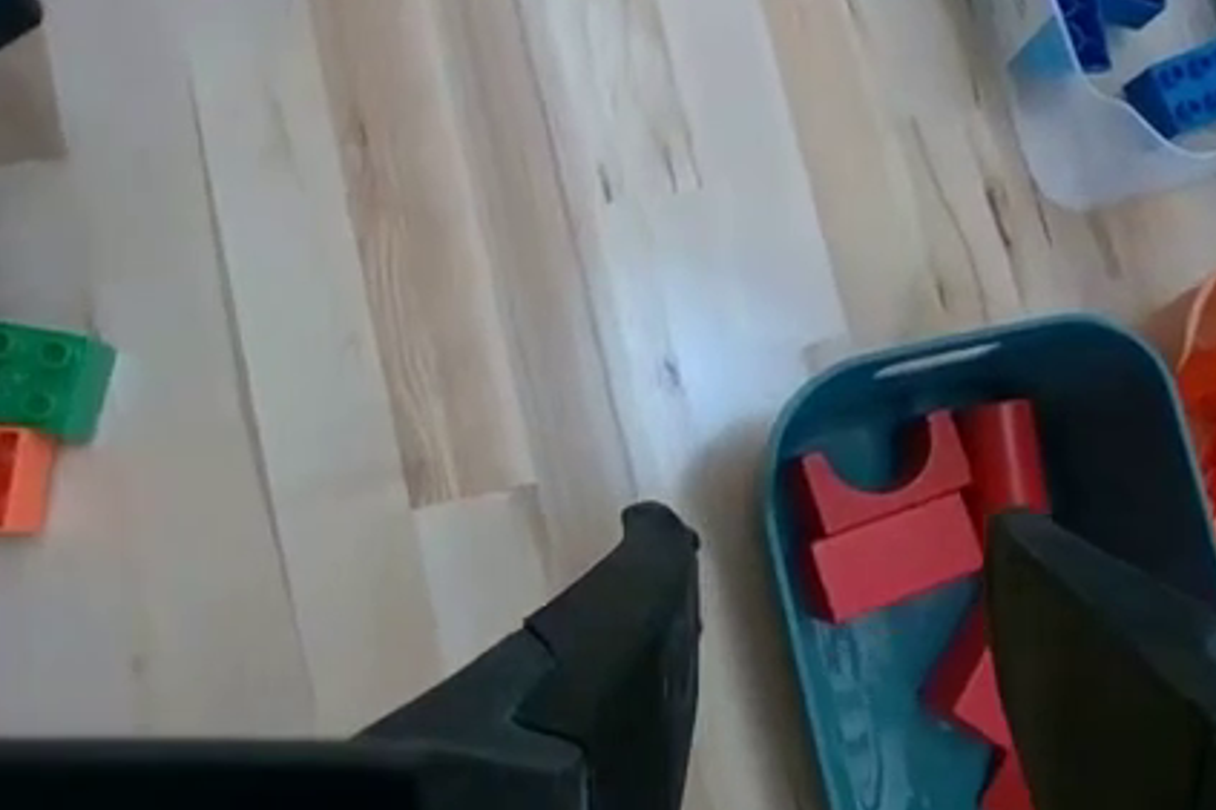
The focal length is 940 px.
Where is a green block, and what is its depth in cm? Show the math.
Pixel: (35, 377)
Edge pixels: (26, 427), (47, 331)
Size in pixels = sqrt((47 - 26)^2 + (427 - 331)^2) = 98 px
Real size ≈ 3.0 cm
Depth = focal length * real size / size in pixels = 940 * 3.0 / 98 = 28.8 cm
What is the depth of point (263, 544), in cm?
31.5
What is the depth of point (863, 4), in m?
0.400
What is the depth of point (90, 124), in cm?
32.2
